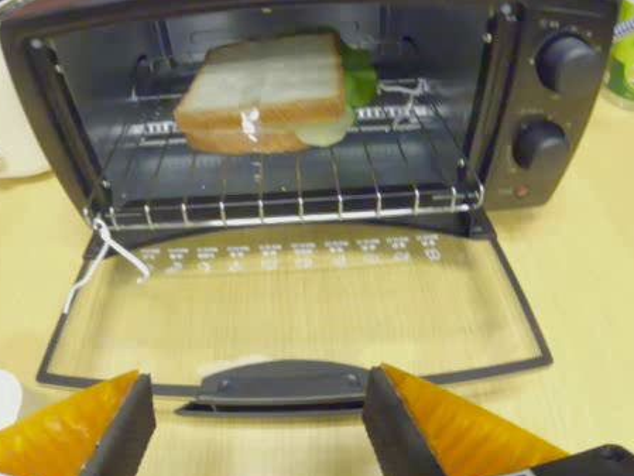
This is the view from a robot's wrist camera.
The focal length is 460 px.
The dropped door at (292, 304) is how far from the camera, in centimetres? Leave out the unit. 27.2
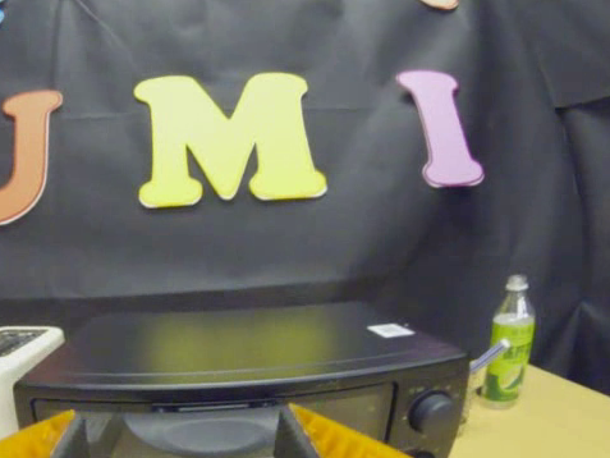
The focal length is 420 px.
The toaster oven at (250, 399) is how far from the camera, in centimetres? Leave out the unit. 22.9
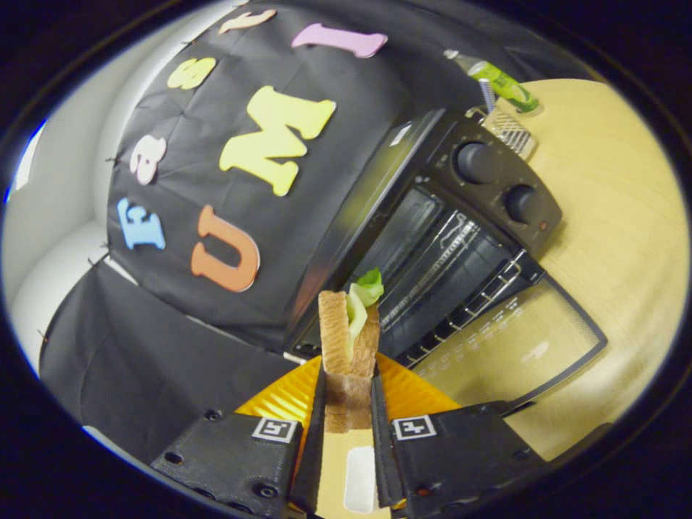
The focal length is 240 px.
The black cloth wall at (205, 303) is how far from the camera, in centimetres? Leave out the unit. 92.3
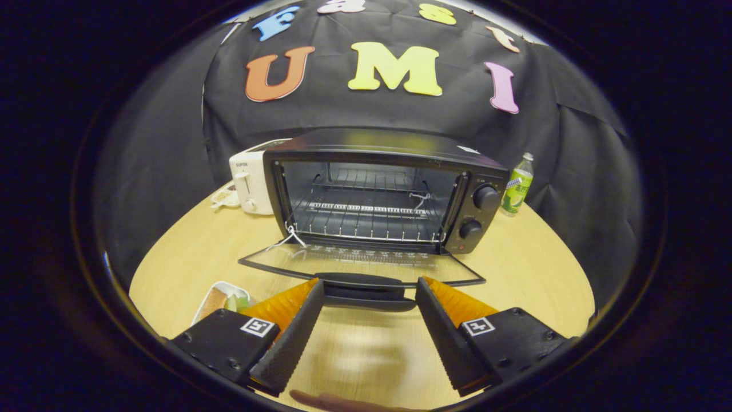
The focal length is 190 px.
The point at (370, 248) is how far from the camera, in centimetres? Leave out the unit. 29.9
